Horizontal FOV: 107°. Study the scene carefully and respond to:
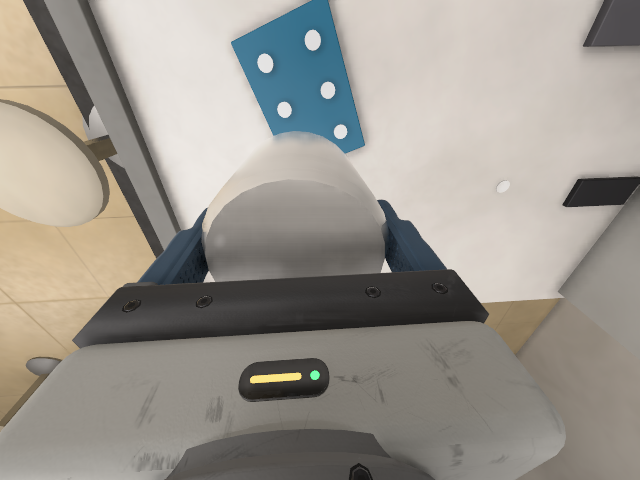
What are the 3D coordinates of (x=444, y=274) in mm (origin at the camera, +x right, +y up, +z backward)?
(41, -11, -78)

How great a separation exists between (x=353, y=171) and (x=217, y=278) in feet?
0.296

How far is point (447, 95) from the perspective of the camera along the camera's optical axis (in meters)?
0.385

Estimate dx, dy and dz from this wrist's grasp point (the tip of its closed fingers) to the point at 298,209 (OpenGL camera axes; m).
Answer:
(0.005, -0.003, 0.058)

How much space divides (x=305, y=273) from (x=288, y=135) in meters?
0.094

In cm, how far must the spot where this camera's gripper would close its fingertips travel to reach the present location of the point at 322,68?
29.7

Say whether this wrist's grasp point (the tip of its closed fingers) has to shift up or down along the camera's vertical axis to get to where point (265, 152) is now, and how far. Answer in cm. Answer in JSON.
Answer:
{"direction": "up", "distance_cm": 3.0}

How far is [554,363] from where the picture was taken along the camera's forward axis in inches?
79.14

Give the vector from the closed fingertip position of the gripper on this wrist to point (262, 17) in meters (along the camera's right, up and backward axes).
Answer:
(-0.063, 0.283, -0.157)

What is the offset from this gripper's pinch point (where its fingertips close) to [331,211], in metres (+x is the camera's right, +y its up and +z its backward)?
(0.020, -0.004, 0.056)

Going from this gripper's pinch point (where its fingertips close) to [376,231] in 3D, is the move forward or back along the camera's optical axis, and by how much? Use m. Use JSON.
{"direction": "back", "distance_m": 0.049}

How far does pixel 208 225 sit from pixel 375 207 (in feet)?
0.256

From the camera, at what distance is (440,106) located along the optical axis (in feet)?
1.292

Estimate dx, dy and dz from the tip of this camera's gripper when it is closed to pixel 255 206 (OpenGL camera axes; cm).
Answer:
(-1.3, -0.2, 6.0)

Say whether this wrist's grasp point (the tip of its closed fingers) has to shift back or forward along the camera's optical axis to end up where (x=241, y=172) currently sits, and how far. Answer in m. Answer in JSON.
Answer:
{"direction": "back", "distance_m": 0.057}

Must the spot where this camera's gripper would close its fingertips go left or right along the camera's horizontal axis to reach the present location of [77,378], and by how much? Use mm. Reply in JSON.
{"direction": "left", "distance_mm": 38}

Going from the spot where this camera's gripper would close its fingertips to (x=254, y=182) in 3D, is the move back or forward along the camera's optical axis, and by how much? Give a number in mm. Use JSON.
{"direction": "back", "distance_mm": 64}

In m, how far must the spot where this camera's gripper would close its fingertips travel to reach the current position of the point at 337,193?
0.065

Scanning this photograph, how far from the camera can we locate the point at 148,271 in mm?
101

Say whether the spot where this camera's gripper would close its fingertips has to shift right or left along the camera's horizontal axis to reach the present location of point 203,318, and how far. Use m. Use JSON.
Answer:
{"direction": "left", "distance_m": 0.018}
